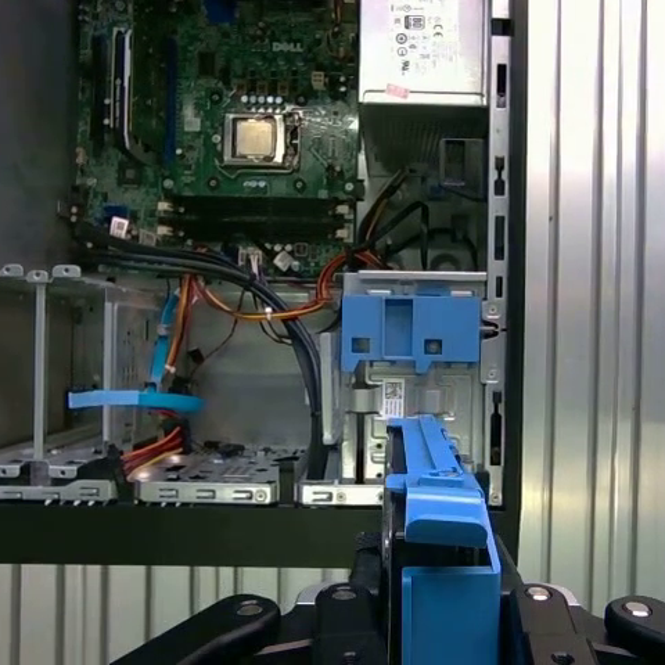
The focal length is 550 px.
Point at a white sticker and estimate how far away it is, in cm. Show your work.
Position in the image: (427, 51)
Edge pixels: (392, 45), (459, 45)
Size in pixels = 459 - 392 = 67 px
Physical size ~ 4.1 cm
Depth = focal length * physical size / size in pixels = 550 * 4.1 / 67 = 33.7 cm
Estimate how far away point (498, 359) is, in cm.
32.5
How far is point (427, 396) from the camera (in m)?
0.325
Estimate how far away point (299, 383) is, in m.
0.489
